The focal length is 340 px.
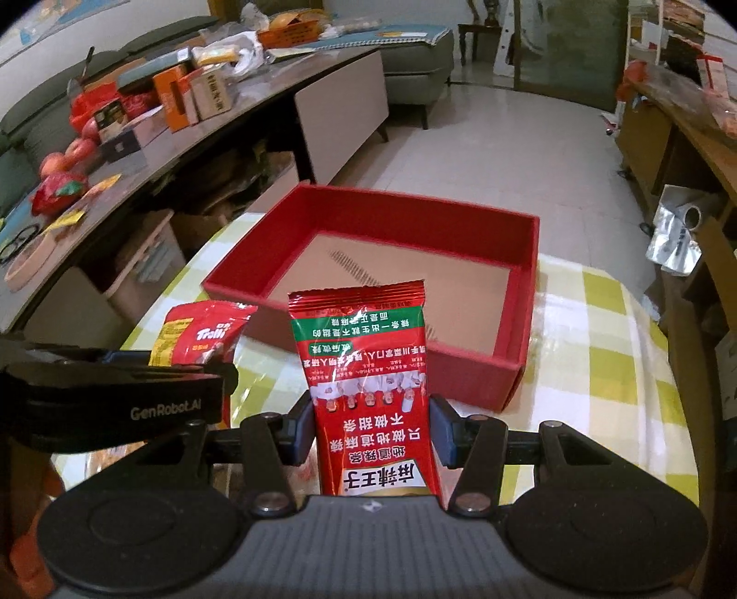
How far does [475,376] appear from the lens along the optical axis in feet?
0.745

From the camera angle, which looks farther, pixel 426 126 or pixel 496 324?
pixel 426 126

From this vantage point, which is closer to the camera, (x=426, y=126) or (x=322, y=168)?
(x=322, y=168)

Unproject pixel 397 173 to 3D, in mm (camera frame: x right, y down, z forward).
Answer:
(83, -470, 1025)

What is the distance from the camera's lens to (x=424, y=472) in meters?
0.126

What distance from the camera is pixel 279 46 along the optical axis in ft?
3.641

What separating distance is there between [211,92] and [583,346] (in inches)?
26.50

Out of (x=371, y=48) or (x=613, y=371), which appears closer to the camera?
(x=613, y=371)

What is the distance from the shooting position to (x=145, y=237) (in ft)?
1.506

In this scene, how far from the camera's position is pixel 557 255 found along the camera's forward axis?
0.727 metres

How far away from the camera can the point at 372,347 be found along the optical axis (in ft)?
0.428

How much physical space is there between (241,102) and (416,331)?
0.647m

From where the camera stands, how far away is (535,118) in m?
1.308

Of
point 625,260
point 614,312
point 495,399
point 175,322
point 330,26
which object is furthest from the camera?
point 330,26

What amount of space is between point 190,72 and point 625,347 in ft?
2.944

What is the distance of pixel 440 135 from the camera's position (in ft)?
3.940

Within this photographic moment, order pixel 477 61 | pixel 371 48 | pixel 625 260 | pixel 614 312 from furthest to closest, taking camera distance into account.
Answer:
1. pixel 477 61
2. pixel 371 48
3. pixel 625 260
4. pixel 614 312

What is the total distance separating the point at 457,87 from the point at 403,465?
2245 mm

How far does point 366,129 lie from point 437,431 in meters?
1.076

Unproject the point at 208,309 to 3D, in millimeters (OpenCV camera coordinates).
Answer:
(-95, -7, 187)

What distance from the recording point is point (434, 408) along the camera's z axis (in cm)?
12.2

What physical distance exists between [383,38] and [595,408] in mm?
1334

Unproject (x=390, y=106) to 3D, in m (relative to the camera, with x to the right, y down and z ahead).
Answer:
(0.090, -0.978, 1.352)
